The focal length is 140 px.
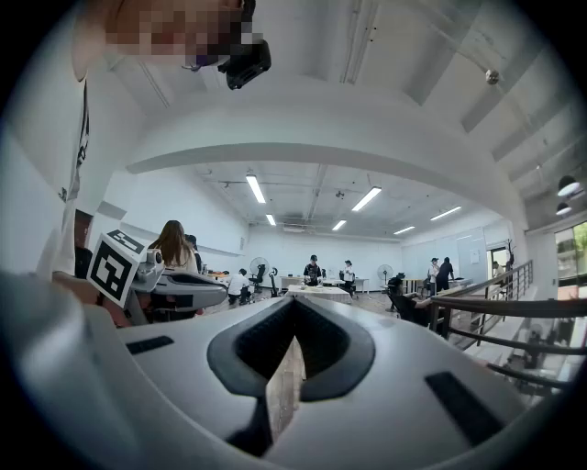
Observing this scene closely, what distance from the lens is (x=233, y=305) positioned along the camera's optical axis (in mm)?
3599

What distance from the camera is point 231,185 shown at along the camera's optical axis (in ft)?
12.99

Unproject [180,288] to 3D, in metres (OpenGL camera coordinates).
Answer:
(-0.157, -0.079, -0.148)

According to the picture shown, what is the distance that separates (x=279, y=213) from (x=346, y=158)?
5169 mm

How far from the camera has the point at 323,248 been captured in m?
6.18

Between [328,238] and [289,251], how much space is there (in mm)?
1897

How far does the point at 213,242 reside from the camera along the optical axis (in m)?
4.06

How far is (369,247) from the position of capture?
6.24 m

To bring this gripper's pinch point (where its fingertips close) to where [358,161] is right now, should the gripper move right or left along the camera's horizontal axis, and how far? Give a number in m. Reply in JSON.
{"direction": "right", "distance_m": 0.583}

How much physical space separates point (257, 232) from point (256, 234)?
9.5 centimetres

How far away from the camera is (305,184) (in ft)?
12.38

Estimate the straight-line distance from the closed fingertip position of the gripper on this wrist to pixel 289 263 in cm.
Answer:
609.2

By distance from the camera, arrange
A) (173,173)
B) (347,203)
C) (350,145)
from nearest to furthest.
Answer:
1. (350,145)
2. (173,173)
3. (347,203)

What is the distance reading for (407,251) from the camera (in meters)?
5.84

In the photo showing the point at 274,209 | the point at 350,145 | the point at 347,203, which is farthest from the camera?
the point at 274,209

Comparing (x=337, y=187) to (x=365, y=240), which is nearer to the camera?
(x=337, y=187)

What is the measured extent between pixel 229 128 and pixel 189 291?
148.1cm

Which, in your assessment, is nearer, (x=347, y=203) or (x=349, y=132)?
(x=349, y=132)

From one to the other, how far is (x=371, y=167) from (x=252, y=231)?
5.79 meters

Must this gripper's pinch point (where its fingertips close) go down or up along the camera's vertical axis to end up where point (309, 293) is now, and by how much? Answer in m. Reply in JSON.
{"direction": "down", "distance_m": 1.202}

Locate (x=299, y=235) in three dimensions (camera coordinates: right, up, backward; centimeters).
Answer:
(17.5, -21.9, -625.1)

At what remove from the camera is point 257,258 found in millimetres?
5964

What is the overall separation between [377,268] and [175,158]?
7.71 m

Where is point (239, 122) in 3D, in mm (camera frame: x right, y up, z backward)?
(-534, 1035, -1078)

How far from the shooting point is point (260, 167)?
11.066 ft

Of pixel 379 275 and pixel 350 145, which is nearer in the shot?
pixel 350 145

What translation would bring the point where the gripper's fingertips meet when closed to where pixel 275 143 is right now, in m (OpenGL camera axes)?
(-0.160, 0.781, -0.938)
